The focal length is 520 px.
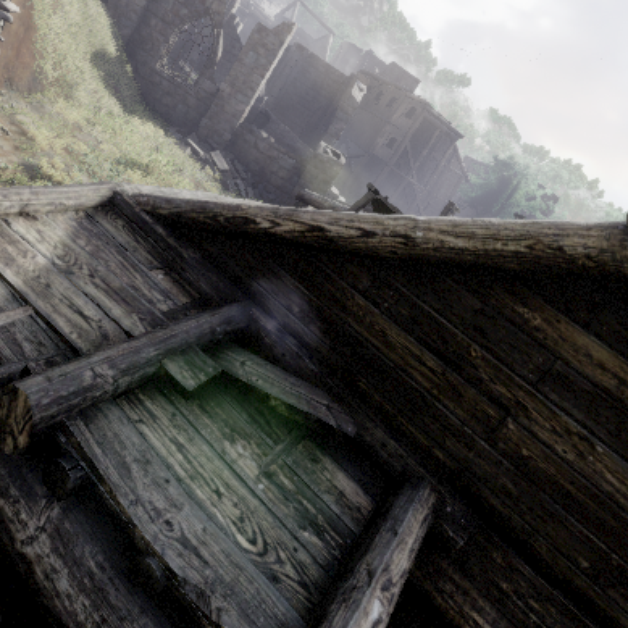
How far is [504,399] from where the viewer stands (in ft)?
13.9

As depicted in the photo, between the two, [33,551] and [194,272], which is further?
[194,272]

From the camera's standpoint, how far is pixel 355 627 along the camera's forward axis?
3217 mm

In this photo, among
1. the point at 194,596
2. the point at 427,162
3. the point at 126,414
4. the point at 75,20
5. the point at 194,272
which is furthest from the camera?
the point at 427,162

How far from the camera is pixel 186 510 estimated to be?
339 centimetres

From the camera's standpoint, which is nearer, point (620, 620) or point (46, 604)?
point (46, 604)

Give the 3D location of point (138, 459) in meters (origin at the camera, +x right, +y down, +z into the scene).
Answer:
(-1.13, 0.90, 3.48)

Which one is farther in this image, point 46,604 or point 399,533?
point 399,533

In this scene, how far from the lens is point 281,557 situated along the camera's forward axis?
3.53 metres

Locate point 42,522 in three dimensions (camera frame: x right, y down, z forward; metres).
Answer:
(-1.59, 1.19, 3.23)

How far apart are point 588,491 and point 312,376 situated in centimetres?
231

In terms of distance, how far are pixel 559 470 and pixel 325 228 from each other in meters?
2.63

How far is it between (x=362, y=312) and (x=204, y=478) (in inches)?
74.7

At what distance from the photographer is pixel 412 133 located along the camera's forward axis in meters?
40.9

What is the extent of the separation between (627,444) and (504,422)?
83 cm

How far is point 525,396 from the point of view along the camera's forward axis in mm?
4154

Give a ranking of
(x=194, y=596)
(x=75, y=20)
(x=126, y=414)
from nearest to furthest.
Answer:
(x=194, y=596)
(x=126, y=414)
(x=75, y=20)

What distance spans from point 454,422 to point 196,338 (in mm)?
2264

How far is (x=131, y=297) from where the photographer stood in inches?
179

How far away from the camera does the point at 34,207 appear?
192 inches

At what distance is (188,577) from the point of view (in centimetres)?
308

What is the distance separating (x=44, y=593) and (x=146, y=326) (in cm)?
187

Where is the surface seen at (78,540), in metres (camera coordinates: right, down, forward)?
(-1.37, 1.28, 3.22)
